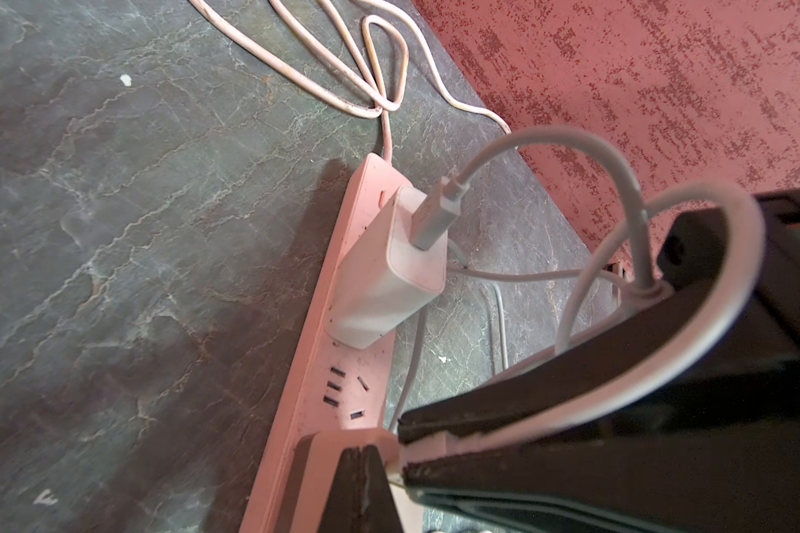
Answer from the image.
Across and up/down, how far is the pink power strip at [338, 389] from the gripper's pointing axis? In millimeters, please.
Left: 9 mm and down: 28 mm
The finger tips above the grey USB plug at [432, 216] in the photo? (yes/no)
No
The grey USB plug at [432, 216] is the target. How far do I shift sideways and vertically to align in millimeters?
Right: 25 mm and up: 48 mm
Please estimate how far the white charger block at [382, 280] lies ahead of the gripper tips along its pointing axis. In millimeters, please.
About 48 mm
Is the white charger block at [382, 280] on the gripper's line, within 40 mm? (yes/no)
Yes
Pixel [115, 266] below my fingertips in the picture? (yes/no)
No
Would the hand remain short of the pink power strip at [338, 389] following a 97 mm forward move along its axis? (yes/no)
No
